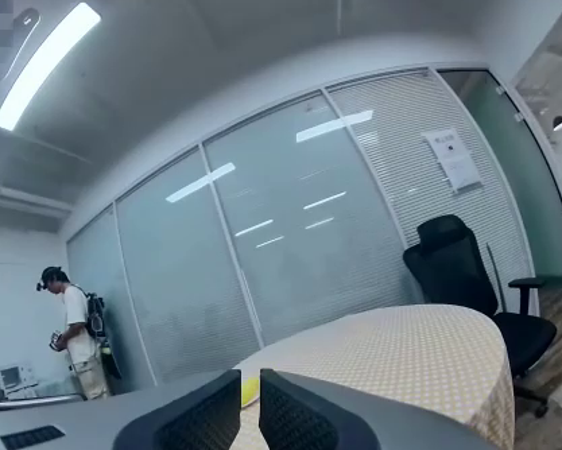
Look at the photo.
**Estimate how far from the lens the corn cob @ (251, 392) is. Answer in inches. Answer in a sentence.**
Along the camera's viewing axis, the corn cob @ (251, 392) is 18.2 in out.

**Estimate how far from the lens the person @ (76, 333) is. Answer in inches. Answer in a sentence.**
Along the camera's viewing axis, the person @ (76, 333) is 38.6 in out.

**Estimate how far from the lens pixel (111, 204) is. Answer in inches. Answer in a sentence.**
Along the camera's viewing axis, pixel (111, 204) is 65.3 in out.

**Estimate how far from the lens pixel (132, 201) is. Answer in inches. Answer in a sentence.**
Along the camera's viewing axis, pixel (132, 201) is 64.0 in out.

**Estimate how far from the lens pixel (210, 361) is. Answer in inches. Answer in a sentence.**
Along the camera's viewing axis, pixel (210, 361) is 47.5 in out.

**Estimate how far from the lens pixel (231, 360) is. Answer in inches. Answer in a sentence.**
Along the camera's viewing axis, pixel (231, 360) is 47.0 in out.

